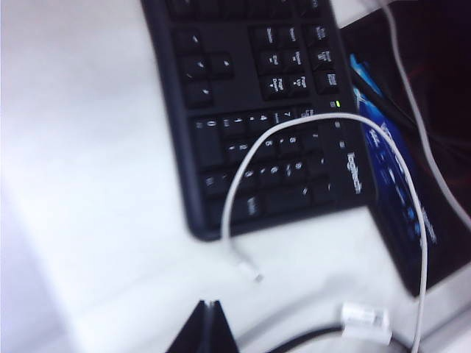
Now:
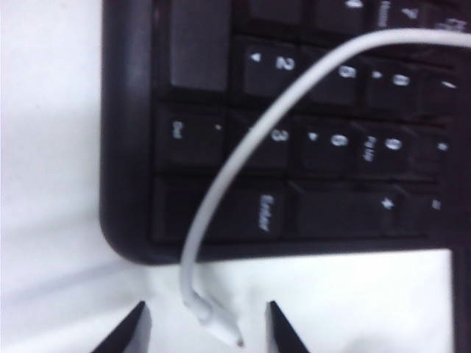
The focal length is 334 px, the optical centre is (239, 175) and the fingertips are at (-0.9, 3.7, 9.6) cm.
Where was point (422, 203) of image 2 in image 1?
[323, 186]
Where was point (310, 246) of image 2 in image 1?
[277, 217]
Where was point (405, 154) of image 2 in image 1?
[306, 168]
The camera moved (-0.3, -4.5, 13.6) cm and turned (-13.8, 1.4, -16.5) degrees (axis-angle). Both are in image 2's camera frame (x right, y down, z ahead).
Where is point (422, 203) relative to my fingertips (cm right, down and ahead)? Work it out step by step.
Match in image 1: (323, 186)
Lens distortion: small
With the camera's turn undone = (323, 186) rotated by (13.8, -1.4, 16.5) degrees = (320, 129)
Shift in x = 320 - 422 = -102 px
Pixels from centre = 320 - 239 = 81 px
Depth = (focal length * move right - pixels from centre * move ahead) / shift = (334 * (-0.3) - 81 * 13.6) / (-102) = (-100.2 - 1101.6) / (-102) = -1201.8 / (-102) = 11.8 cm
Right of the camera = (x - centre x) * depth / focal length = (422 - 239) * 11.8 / 334 = 6.5 cm
Down from the camera = (y - centre y) * depth / focal length = (203 - 175) * 11.8 / 334 = 1.0 cm
From the fingertips = (right, down, depth) - fingertips = (6.5, 1.0, 11.8) - (-0.9, 3.7, 9.6) = (7.4, -2.7, 2.2) cm
Is that point where the fingertips would close? no
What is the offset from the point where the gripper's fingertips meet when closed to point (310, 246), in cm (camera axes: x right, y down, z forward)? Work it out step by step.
Match in image 1: (277, 217)
Lens distortion: small
With the camera's turn undone = (277, 217) rotated by (13.8, -1.4, 16.5) degrees = (267, 145)
Shift in y = 145 - 246 = -101 px
Pixels from centre = 145 - 175 = -30 px
Depth = (focal length * move down - pixels from centre * move ahead) / shift = (334 * (-4.5) - (-30) * 13.6) / (-101) = (-1503 - (-408)) / (-101) = -1095 / (-101) = 10.8 cm
Right of the camera = (x - centre x) * depth / focal length = (310 - 239) * 10.8 / 334 = 2.3 cm
Down from the camera = (y - centre y) * depth / focal length = (246 - 175) * 10.8 / 334 = 2.3 cm
From the fingertips = (right, down, depth) - fingertips = (2.3, 2.3, 10.8) - (-0.9, 3.7, 9.6) = (3.2, -1.4, 1.2) cm
Is that point where the fingertips would close? no
